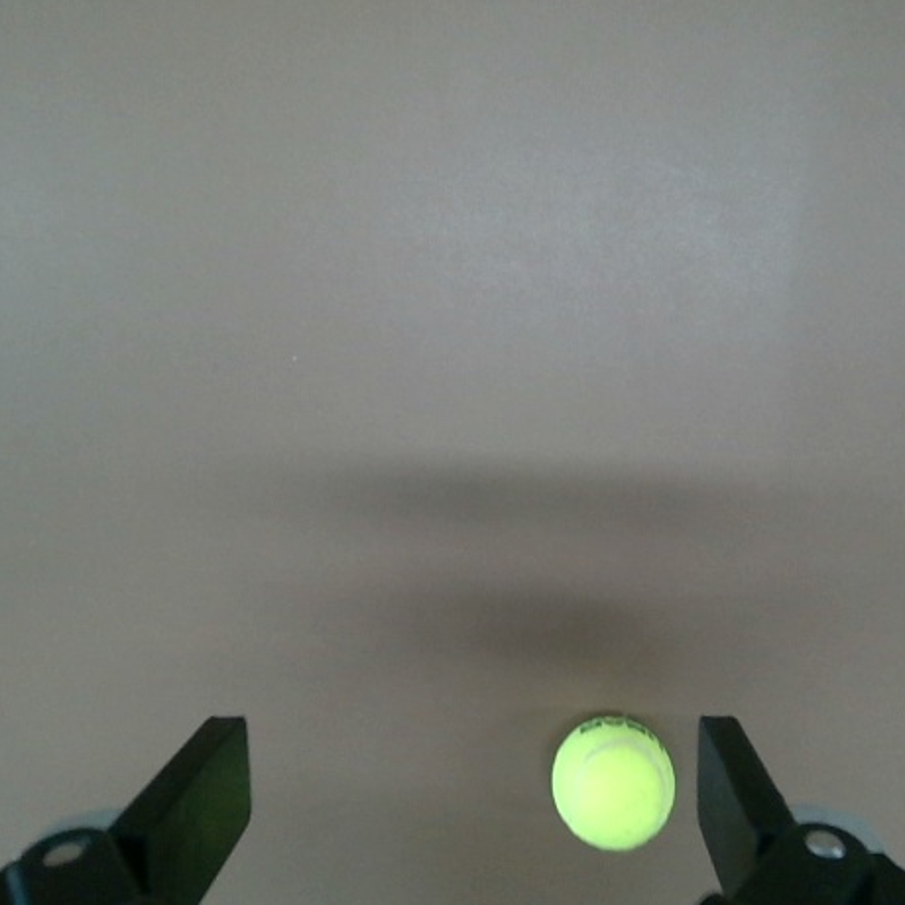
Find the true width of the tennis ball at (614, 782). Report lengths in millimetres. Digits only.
65
